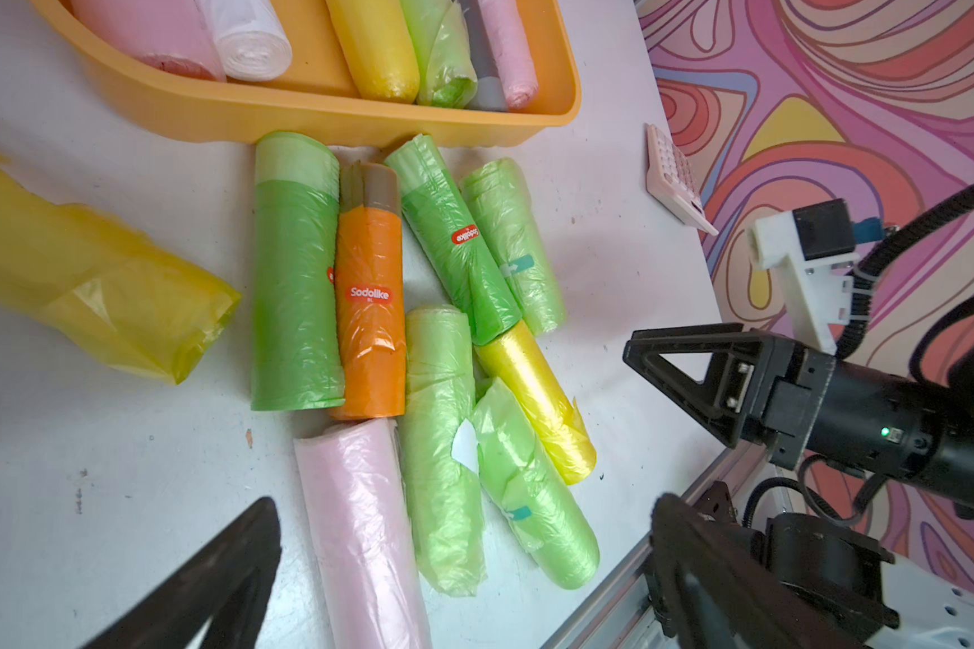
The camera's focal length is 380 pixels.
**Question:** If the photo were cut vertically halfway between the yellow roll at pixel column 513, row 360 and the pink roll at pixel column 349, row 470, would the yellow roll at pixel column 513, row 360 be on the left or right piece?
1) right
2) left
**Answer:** 1

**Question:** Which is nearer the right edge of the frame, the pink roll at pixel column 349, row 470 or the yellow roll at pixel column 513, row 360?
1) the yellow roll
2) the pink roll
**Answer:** 1

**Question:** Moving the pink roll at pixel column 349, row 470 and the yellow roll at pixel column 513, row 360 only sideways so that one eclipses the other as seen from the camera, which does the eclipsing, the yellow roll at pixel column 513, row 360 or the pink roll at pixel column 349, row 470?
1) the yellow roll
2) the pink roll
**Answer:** 2

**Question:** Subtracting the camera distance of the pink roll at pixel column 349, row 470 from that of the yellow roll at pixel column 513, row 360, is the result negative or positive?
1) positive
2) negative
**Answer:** 1

